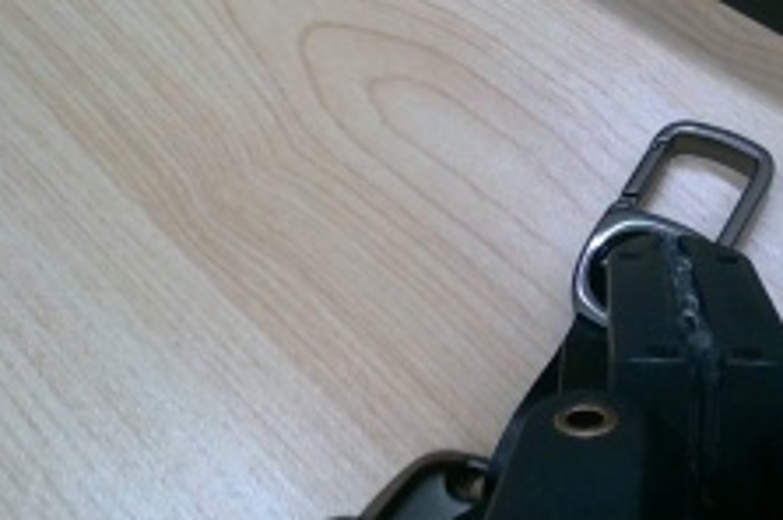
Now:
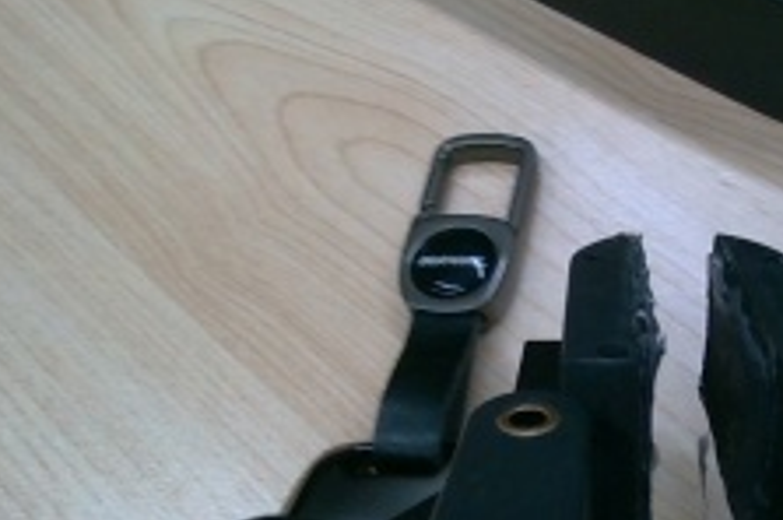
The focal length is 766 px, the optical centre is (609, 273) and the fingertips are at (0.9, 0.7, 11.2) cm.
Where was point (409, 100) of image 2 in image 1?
[446, 35]
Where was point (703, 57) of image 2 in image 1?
[777, 1]
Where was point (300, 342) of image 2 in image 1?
[319, 303]
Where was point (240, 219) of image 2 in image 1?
[255, 161]
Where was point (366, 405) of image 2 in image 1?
[392, 378]
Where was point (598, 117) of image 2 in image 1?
[659, 64]
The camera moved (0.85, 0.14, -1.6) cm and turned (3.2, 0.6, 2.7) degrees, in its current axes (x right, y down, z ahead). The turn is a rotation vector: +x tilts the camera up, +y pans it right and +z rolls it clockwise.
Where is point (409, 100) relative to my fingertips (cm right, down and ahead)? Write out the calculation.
In image 1: (446, 35)
Lens distortion: small
With the camera's turn undone = (446, 35) rotated by (-3.2, -0.6, -2.7) degrees = (430, 89)
Disparity in x = 430 - 409 = 21 px
Pixels from centre = 430 - 609 = -179 px
Depth = (focal length * move right - pixels from centre * move ahead) / disparity = (766 * 0.85 - (-179) * (-1.6)) / 21 = (651.1 - 286.4) / 21 = 364.7 / 21 = 17.4 cm
Right of the camera = (x - centre x) * depth / focal length = (409 - 609) * 17.4 / 766 = -4.5 cm
Down from the camera = (y - centre y) * depth / focal length = (100 - 273) * 17.4 / 766 = -3.9 cm
Offset = (right, down, depth) - fingertips = (-4.5, -3.9, 17.4) - (0.9, 0.7, 11.2) = (-5.4, -4.6, 6.2) cm
Between the fingers? no
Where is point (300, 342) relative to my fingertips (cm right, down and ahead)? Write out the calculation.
In image 1: (319, 303)
Lens distortion: small
With the camera's turn undone = (319, 303) rotated by (-3.2, -0.6, -2.7) degrees = (311, 360)
Disparity in y = 360 - 342 = 18 px
Pixels from centre = 360 - 273 = 87 px
Depth = (focal length * move down - pixels from centre * move ahead) / disparity = (766 * 0.14 - 87 * (-1.6)) / 18 = (107.24 - (-139.2)) / 18 = 246.44 / 18 = 13.7 cm
Right of the camera = (x - centre x) * depth / focal length = (300 - 609) * 13.7 / 766 = -5.5 cm
Down from the camera = (y - centre y) * depth / focal length = (342 - 273) * 13.7 / 766 = 1.2 cm
Offset = (right, down, depth) - fingertips = (-5.5, 1.2, 13.7) - (0.9, 0.7, 11.2) = (-6.4, 0.5, 2.5) cm
Between the fingers? no
